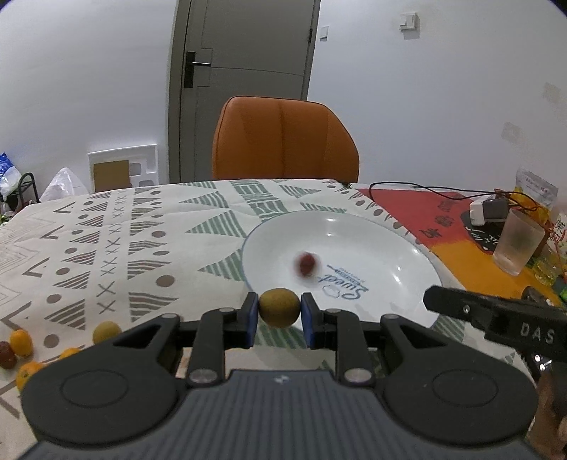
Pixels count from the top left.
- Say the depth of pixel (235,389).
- 0.054 m
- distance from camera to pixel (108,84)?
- 1.090 m
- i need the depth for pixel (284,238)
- 0.296 m
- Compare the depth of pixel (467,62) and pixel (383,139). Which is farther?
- pixel (383,139)
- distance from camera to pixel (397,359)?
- 0.069 m
